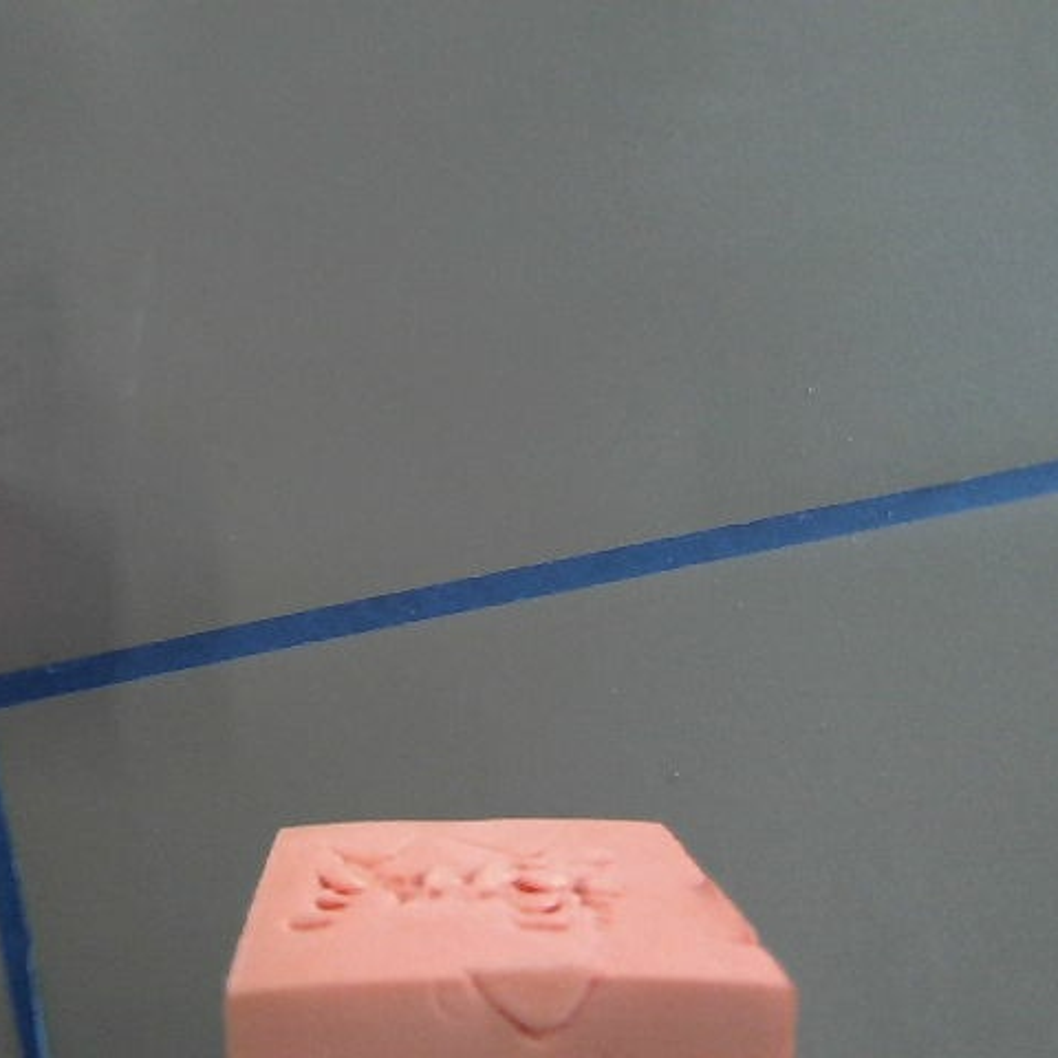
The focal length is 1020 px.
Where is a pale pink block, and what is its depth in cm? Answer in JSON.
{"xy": [494, 937], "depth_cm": 11.8}
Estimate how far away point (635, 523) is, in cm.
31.0
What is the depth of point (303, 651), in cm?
30.5
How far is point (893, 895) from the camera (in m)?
0.304
